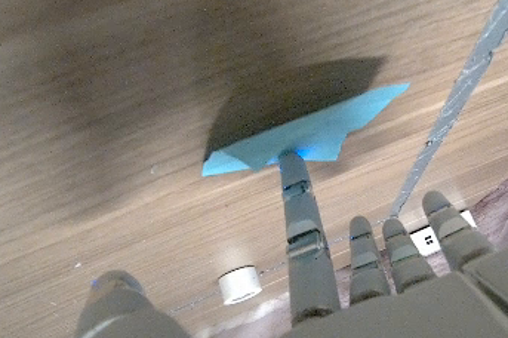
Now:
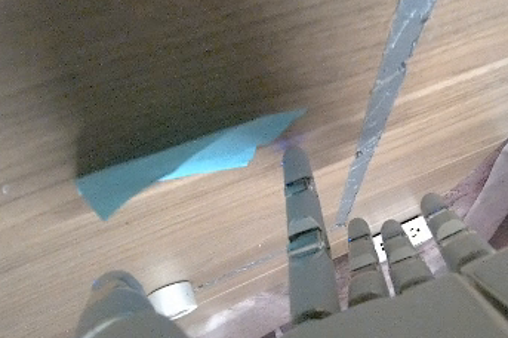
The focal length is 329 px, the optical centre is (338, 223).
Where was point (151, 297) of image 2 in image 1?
[219, 281]
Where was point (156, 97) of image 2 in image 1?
[285, 87]
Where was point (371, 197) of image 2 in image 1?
[427, 189]
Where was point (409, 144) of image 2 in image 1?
[474, 134]
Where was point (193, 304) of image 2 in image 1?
[258, 287]
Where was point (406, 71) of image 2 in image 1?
[491, 60]
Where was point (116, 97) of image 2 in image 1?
[256, 87]
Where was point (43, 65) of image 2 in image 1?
[216, 60]
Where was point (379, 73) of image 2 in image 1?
[467, 62]
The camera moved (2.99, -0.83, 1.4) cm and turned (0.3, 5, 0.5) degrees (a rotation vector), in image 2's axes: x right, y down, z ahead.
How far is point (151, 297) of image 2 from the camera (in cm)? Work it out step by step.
Same point in image 1: (219, 281)
Lens distortion: small, but non-square pixels can throw off triangulation
Estimated depth ≈ 31.7 cm
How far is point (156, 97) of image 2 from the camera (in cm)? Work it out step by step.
Same point in image 1: (285, 87)
Lens distortion: small, but non-square pixels can throw off triangulation
Estimated depth ≈ 11.2 cm
